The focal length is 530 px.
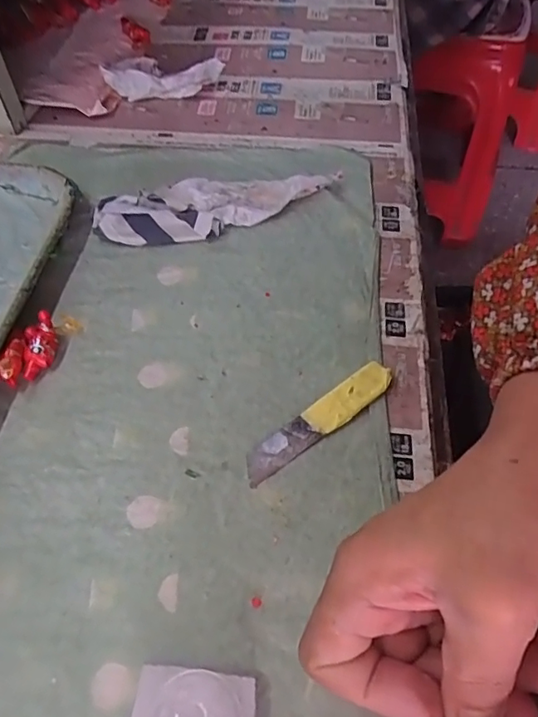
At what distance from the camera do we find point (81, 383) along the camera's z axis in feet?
1.059

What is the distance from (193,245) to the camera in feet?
1.261

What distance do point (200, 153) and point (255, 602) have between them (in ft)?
1.138

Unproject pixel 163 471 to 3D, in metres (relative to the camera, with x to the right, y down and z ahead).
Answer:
(-0.058, 0.062, 0.291)

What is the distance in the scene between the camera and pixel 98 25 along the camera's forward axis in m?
0.547

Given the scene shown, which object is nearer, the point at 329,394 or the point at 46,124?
the point at 329,394

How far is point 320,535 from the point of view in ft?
0.890

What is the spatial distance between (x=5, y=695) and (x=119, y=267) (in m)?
0.255

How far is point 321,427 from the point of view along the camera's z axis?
30.3cm

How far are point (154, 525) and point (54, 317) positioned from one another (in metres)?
0.154

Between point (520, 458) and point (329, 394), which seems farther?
point (329, 394)

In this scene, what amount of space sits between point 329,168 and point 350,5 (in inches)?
11.58

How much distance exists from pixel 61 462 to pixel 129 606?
0.285 ft

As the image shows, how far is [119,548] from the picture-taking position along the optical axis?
0.266m

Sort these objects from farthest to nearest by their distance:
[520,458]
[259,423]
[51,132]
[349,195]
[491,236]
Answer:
[491,236], [51,132], [349,195], [259,423], [520,458]

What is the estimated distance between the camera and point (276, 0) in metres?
0.605

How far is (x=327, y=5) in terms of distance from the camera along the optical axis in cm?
59.7

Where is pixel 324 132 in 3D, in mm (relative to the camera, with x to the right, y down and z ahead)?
(48, -196, 461)

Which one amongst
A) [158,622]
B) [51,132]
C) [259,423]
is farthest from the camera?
[51,132]

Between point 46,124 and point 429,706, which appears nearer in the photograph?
point 429,706

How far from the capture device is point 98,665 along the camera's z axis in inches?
9.38

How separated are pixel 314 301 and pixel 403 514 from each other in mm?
182

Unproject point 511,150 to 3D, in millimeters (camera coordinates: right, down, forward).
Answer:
(731, -629, 1611)
